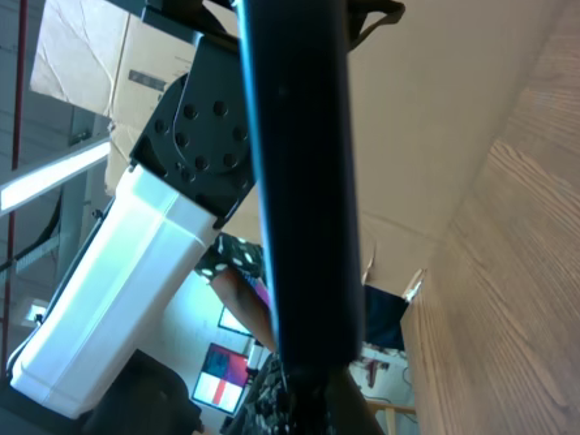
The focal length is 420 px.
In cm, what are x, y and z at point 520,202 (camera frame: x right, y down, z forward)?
(32.5, -2.1, 57.4)

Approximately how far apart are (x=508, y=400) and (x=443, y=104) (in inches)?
19.43

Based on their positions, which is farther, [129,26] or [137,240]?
[129,26]

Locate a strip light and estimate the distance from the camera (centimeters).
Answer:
(52, 173), 303.7 centimeters

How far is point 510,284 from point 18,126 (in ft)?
13.086

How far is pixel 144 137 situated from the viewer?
0.210 metres

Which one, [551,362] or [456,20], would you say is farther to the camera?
[456,20]

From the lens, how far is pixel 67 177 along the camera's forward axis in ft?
10.471

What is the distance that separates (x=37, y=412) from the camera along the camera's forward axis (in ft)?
0.902

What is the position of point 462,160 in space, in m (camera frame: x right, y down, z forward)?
(0.318, -0.105, 0.761)

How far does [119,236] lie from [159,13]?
115mm

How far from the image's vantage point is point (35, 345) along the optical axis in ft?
0.893

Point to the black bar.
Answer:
(293,182)

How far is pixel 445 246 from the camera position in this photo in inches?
30.84

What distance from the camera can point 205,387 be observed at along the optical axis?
3.828 m

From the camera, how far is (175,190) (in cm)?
21.8

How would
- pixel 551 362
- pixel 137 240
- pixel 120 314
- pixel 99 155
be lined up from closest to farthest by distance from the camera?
1. pixel 137 240
2. pixel 120 314
3. pixel 551 362
4. pixel 99 155

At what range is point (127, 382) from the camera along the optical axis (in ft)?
1.050

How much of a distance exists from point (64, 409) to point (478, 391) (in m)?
0.455
